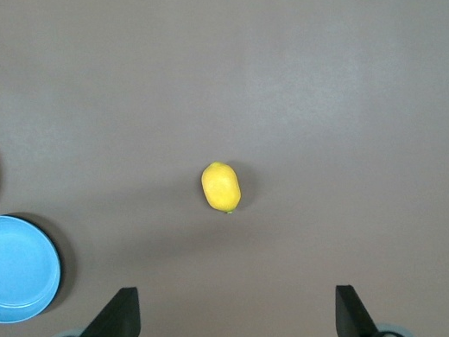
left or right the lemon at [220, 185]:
Left.
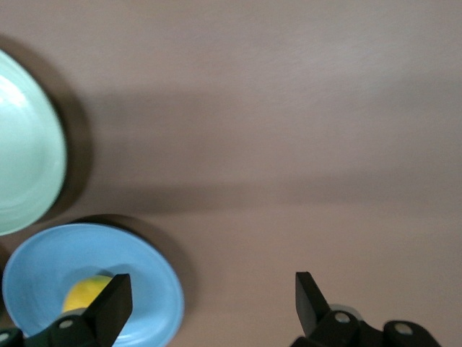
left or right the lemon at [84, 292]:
Left.
